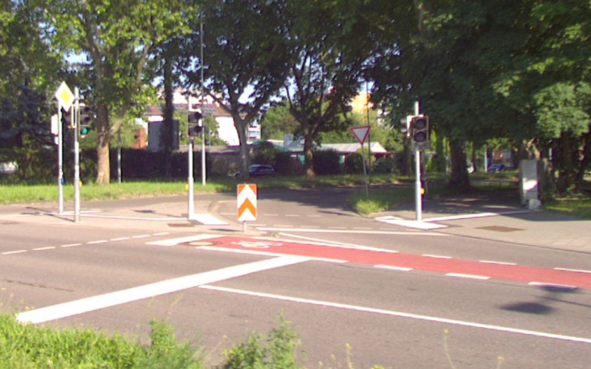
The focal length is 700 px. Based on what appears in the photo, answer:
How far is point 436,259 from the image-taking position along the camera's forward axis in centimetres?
1223

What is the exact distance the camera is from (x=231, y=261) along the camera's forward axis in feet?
36.7

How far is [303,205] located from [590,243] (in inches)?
616

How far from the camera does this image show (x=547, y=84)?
20.8 meters

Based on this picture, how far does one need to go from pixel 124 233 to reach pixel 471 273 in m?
8.23

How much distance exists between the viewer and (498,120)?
23.3 meters

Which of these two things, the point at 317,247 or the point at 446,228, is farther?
the point at 446,228

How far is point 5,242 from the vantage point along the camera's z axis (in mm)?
13508

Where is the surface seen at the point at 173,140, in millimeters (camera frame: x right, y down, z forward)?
(-11249, -3983, 63469)

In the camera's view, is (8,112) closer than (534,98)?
No

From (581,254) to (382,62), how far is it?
45.5 m

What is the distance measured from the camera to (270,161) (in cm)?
7392

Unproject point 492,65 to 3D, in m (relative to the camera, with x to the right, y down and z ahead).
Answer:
(5.87, -3.59, 22.98)

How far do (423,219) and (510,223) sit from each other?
2.78 m

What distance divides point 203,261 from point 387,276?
110 inches

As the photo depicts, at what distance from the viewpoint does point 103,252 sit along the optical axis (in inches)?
474

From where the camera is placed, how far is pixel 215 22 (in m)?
44.2

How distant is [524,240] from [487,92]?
25.6 ft

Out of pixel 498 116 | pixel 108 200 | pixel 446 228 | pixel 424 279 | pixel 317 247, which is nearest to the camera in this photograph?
pixel 424 279

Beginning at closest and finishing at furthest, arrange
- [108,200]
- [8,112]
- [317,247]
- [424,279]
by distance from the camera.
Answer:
1. [424,279]
2. [317,247]
3. [108,200]
4. [8,112]

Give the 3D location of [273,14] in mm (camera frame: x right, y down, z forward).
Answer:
(-1605, -11470, 48507)

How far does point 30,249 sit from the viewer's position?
12.3 metres

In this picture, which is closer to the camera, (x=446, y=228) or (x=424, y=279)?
(x=424, y=279)
